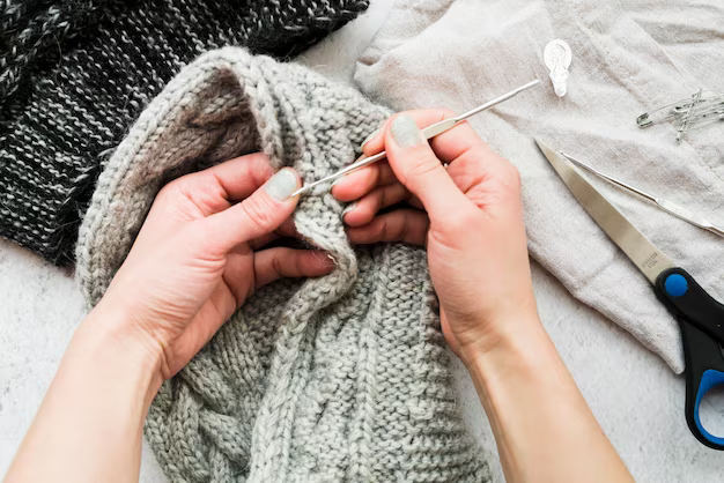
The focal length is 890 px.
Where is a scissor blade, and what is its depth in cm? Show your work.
Position in the image: (610, 218)
Edges: (536, 140), (660, 272)
Size in pixels = √((660 - 536)² + (272 - 140)²) = 181 px
Real size ≈ 10.0 cm
Distance from the camera = focal length · real size / size in pixels = 890 · 10.0 / 181 = 49.2 cm
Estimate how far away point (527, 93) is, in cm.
50.2
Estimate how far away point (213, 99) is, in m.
0.458
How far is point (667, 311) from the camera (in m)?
0.492
